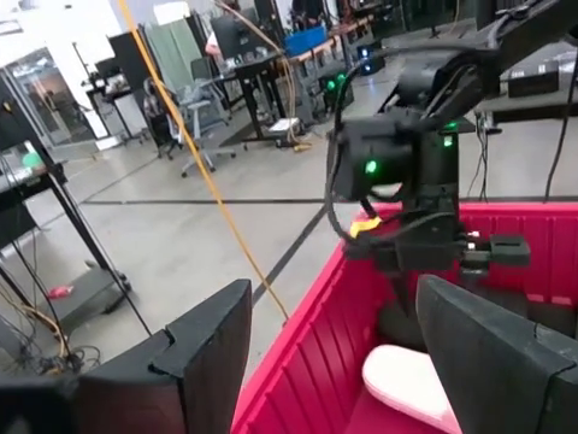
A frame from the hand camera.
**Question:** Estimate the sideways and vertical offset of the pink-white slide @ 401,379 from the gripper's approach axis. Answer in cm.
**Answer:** Right: 12.4 cm; down: 30.4 cm.

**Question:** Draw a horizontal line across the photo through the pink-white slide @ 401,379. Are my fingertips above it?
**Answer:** Yes.

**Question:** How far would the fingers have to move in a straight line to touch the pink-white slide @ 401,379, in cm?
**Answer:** 44.6 cm.

